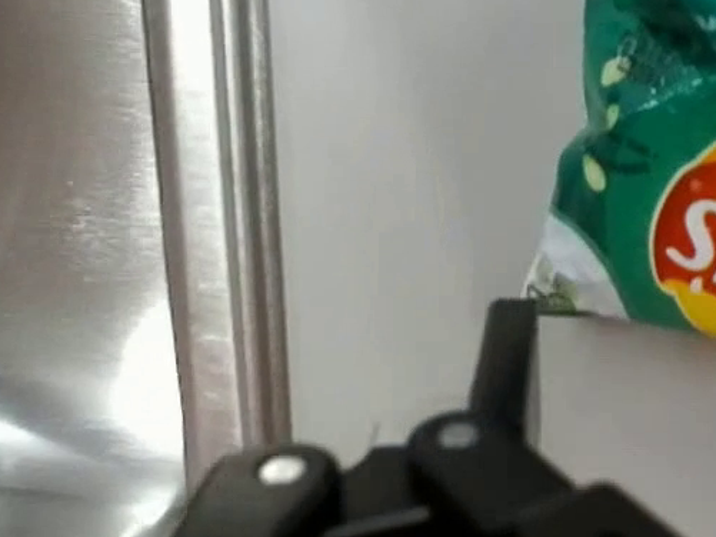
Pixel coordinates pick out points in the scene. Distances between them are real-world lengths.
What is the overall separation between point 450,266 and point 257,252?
56 mm

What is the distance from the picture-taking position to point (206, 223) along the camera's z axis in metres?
0.310

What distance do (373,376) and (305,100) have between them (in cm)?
8.3

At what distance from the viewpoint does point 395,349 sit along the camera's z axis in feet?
1.015

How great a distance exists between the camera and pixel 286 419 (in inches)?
12.99

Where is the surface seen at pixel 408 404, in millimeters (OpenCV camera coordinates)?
(15, 40, 314)

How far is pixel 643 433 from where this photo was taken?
0.292 metres

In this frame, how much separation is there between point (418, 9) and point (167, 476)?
0.681 feet

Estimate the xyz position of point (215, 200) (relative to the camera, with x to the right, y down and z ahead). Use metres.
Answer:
(-0.038, -0.019, 0.306)

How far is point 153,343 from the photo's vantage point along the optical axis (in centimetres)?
37.7

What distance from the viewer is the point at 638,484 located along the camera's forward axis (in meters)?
0.299

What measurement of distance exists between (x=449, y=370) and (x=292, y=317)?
49 millimetres

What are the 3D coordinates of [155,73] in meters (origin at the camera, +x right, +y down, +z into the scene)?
(-0.054, -0.054, 0.303)

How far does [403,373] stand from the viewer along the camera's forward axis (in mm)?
311

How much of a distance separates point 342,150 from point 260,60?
0.105 ft

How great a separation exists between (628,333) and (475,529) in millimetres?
193

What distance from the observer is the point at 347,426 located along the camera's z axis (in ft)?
1.063

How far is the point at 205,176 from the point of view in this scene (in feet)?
0.998
